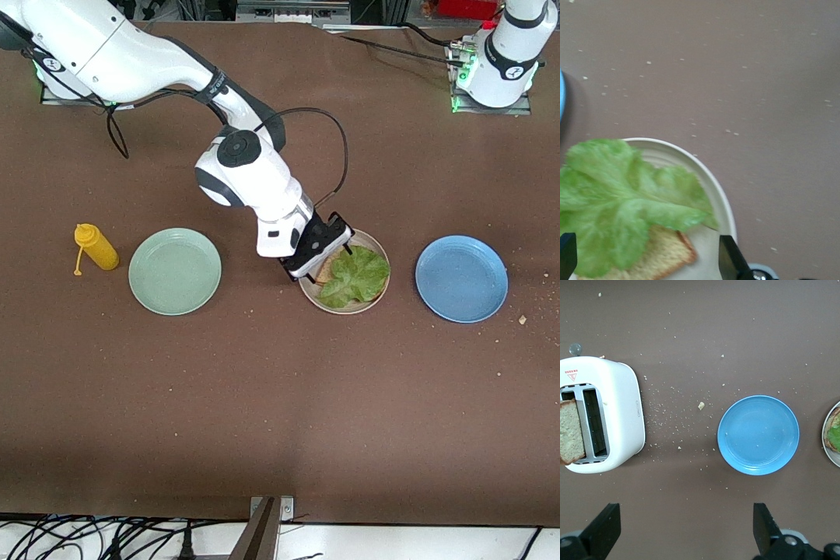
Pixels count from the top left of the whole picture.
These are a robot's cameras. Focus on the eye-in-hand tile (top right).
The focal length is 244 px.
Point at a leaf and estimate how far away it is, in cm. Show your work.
Position in the image: (618, 201)
Opposite edges: (597, 139), (645, 246)
Size in the image = sqrt((645 - 597)^2 + (246 - 139)^2) = 117 px
True size: about 11.4 cm
Depth = focal length * true size / size in the image = 244 * 11.4 / 117 = 23.8 cm
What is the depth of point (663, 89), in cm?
29.9
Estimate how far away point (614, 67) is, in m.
0.33
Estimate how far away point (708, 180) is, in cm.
22.5
